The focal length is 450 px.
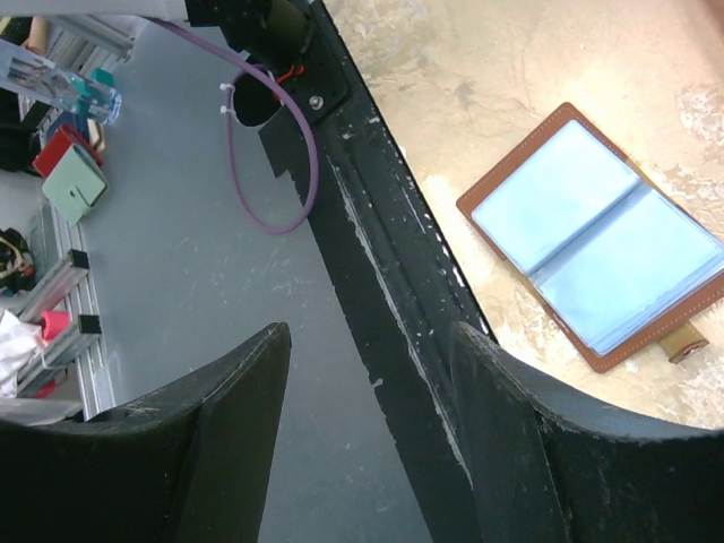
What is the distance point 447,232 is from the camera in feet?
1.180

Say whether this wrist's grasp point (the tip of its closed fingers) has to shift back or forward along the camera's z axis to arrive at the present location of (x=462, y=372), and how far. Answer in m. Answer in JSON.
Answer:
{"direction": "back", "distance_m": 0.022}

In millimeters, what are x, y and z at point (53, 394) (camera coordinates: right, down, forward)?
(-551, 201, 764)

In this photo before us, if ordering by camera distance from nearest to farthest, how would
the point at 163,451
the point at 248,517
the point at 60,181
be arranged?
the point at 163,451, the point at 248,517, the point at 60,181

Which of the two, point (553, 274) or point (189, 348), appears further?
point (189, 348)

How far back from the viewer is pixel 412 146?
1.260 feet

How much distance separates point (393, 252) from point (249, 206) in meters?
0.188

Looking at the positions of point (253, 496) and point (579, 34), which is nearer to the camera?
point (253, 496)

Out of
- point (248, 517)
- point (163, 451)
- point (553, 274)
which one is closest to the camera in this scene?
point (163, 451)

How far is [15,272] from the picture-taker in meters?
2.089

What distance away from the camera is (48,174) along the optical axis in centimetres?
66.7

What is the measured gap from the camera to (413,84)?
15.29 inches

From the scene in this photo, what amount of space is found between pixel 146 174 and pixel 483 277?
48.8 cm

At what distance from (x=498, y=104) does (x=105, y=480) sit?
0.357 meters

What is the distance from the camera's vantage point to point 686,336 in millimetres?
265

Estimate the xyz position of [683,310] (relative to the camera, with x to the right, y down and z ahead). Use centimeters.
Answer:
(18.7, 1.9, 26.3)

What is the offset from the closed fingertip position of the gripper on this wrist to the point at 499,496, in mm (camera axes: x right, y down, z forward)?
(28, 28, -57)

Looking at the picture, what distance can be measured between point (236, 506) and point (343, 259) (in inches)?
12.56

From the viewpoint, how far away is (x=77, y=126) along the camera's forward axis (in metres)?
0.663

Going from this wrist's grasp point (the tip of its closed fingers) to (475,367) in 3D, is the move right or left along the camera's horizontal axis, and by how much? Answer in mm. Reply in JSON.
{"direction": "right", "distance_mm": 28}

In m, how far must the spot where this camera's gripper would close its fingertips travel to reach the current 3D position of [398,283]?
0.228

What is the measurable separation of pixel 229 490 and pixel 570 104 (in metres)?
0.320

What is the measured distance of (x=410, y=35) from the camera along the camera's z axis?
39.4 centimetres

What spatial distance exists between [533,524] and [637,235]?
10.03 inches

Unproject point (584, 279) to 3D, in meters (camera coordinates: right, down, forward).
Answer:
(0.140, 0.001, 0.291)

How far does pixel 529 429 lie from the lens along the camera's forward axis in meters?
0.074

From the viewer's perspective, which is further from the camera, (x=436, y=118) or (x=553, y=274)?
(x=436, y=118)
